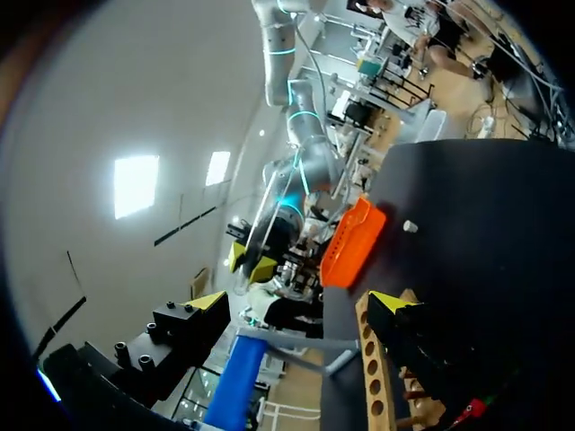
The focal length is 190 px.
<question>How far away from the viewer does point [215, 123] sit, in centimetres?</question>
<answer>Around 240.4cm.</answer>
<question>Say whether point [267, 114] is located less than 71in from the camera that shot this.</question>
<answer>no</answer>
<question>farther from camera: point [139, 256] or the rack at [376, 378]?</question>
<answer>Point [139, 256], it's more distant.</answer>
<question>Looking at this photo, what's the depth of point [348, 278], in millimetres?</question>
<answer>Somewhere near 561mm.</answer>
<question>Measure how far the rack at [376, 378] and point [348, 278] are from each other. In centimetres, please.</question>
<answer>Close to 41.3cm.</answer>
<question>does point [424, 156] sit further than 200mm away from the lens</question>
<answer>yes</answer>
